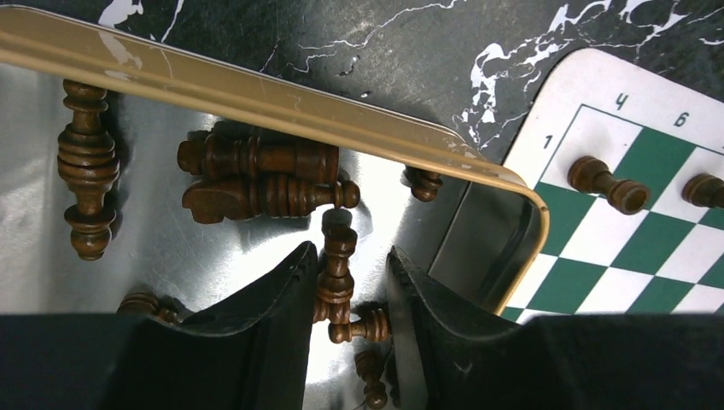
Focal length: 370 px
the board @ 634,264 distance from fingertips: 17.4 cm
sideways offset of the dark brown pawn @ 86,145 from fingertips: 8.3 cm left
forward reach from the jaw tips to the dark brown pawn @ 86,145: 0.7 cm
